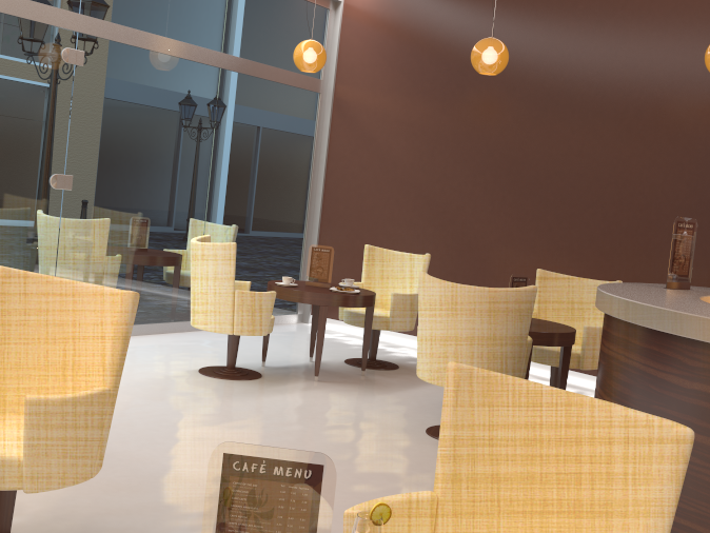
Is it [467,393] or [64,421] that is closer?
[467,393]

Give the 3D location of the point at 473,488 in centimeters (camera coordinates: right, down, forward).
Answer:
(31, 58, 248)

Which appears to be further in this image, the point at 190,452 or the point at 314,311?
the point at 314,311

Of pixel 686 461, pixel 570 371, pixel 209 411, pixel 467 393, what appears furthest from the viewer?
pixel 570 371

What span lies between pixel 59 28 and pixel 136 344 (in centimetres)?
263

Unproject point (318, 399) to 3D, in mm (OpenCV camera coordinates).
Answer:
(-253, 927, 6539)

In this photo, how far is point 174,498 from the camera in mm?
4221

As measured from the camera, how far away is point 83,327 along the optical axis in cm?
362

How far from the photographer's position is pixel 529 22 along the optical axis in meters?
8.67

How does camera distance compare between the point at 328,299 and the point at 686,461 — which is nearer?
the point at 686,461

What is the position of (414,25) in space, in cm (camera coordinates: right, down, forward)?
(61, -245, 946)

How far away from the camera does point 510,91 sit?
8.79 m

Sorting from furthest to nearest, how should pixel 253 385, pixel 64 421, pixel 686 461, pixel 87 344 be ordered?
pixel 253 385 → pixel 87 344 → pixel 64 421 → pixel 686 461

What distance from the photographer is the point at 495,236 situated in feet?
29.1

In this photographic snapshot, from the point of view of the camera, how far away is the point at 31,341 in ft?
12.0

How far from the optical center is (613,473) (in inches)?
89.8

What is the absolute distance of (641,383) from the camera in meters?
4.17

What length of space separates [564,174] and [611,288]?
3.71m

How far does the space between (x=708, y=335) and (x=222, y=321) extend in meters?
3.82

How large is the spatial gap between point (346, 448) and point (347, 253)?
4.73 metres

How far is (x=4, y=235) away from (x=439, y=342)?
3.57m

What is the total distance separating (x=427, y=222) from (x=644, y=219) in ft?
7.52

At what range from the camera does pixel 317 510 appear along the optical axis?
59.8 inches
